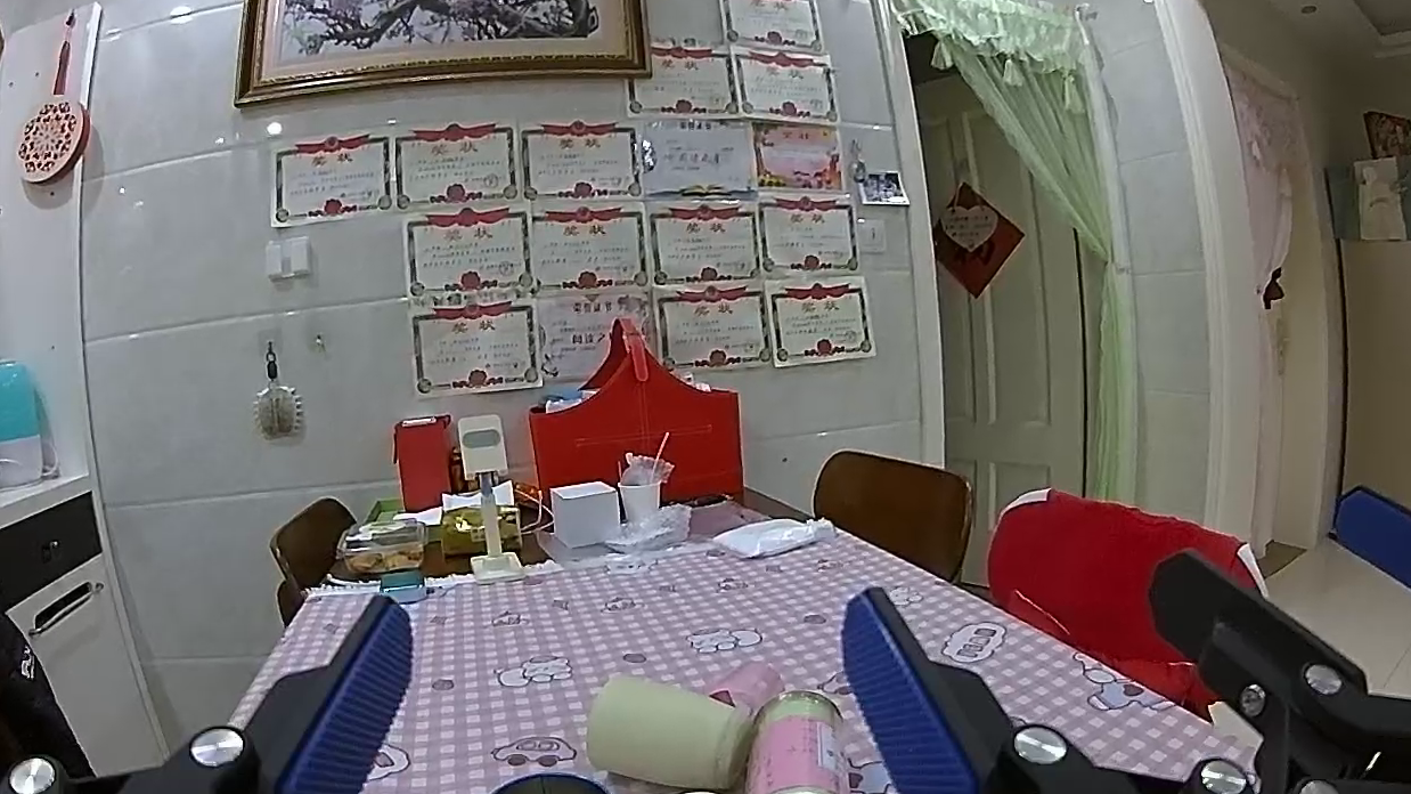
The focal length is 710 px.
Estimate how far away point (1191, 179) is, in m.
1.587
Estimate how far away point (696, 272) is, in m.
1.594
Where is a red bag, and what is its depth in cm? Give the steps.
Pixel: (636, 434)
Opposite edges: (528, 413), (740, 409)
Apparent span = √((740 - 528)² + (413 - 409)²) = 212 px
Physical span ≈ 42.5 cm
Distance = focal length × physical span / apparent span = 710 × 42.5 / 212 = 142.3 cm
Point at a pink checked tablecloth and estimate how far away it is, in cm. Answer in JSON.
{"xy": [505, 662], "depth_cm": 72.3}
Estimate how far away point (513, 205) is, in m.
1.493
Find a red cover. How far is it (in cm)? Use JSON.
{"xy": [1109, 593], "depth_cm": 71.3}
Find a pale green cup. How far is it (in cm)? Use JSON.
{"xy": [670, 732], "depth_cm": 46.1}
